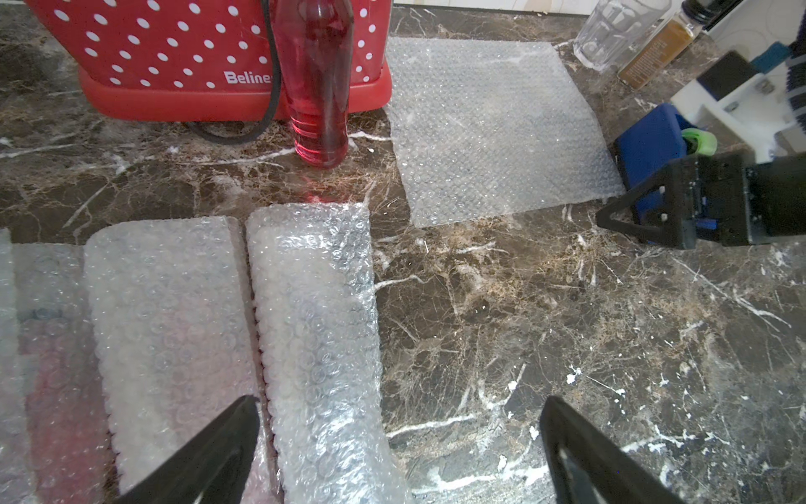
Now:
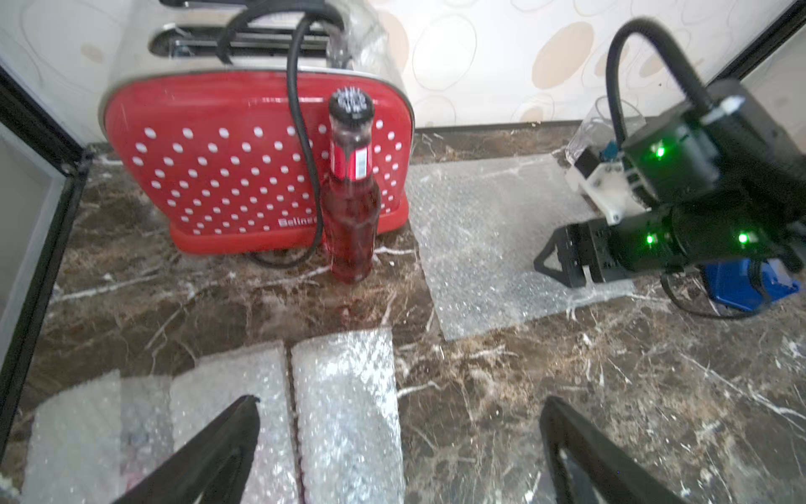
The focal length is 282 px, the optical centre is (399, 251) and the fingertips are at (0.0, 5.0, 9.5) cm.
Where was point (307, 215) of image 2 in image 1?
[262, 68]
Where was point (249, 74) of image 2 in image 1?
out of view
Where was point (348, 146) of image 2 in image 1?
out of view
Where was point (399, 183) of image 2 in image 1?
[378, 52]
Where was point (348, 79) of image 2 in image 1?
out of view
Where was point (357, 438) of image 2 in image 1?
[325, 314]
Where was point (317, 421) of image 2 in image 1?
[277, 296]
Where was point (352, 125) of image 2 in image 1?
out of view
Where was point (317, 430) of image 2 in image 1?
[277, 305]
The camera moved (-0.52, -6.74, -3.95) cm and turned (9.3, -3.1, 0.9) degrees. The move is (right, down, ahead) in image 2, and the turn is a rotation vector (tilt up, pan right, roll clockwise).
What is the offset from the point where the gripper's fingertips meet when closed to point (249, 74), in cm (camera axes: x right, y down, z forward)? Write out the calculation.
Same point in image 1: out of view, so can't triangulate
Depth ≈ 20.0 cm
Right of the camera ≈ -10.6 cm
Down from the camera ≈ -11.8 cm
Offset = (right, down, depth) − fingertips = (-10.6, -11.8, 20.0) − (0.0, 5.0, 9.5) = (-10.6, -16.8, 10.5) cm
Between the fingers? no
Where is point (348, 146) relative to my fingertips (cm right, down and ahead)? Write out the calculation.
Same point in image 1: out of view, so can't triangulate
Depth ≈ 18.3 cm
Right of the camera ≈ -3.3 cm
Down from the camera ≈ -6.4 cm
Offset = (right, down, depth) − fingertips = (-3.3, -6.4, 18.3) − (0.0, 5.0, 9.5) = (-3.3, -11.4, 8.8) cm
Between the fingers? no
